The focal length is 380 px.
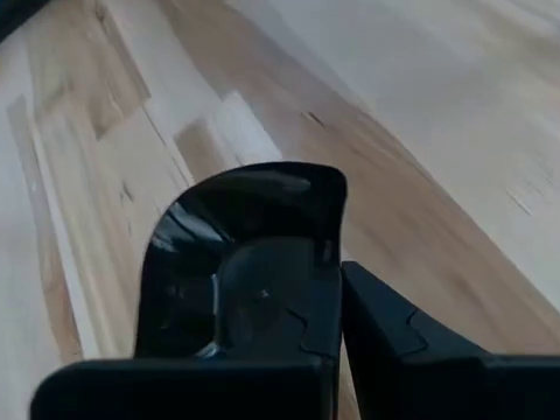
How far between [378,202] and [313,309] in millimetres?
87

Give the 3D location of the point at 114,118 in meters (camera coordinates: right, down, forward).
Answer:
(-0.100, -0.056, 0.237)

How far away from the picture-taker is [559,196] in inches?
4.89

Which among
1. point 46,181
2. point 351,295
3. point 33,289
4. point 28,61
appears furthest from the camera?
point 28,61

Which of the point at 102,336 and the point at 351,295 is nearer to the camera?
the point at 351,295

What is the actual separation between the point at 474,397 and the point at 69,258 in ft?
0.72

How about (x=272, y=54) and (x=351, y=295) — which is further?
(x=272, y=54)

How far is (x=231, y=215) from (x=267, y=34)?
12.6cm

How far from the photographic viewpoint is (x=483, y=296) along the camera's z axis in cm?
12.4

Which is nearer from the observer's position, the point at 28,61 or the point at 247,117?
the point at 247,117

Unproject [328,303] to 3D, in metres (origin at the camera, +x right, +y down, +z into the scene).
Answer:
(0.010, 0.019, 0.076)

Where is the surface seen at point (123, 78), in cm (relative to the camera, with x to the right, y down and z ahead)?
(-9.9, -8.3, 24.8)

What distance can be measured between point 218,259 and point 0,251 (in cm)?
18.1

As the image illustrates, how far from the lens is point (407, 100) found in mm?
161

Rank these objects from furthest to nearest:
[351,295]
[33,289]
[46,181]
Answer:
[46,181]
[33,289]
[351,295]

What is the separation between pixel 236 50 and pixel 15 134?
6.82 inches

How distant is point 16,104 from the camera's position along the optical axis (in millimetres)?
288

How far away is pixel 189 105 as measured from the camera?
0.21m

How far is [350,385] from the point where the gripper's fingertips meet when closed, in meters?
0.05

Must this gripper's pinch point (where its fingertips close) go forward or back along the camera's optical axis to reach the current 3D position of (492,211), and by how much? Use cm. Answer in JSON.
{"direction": "forward", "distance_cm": 2.4}

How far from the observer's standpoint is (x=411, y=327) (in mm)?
65

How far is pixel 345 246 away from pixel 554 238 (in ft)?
0.24

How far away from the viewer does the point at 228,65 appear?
213 millimetres

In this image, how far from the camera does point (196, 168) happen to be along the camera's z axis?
196mm

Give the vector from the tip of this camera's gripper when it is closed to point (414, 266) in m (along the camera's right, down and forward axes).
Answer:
(0.031, 0.002, 0.028)

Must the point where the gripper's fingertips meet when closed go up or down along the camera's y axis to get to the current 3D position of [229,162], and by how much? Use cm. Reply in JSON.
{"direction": "up", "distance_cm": 4.2}

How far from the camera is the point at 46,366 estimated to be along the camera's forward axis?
0.627ft
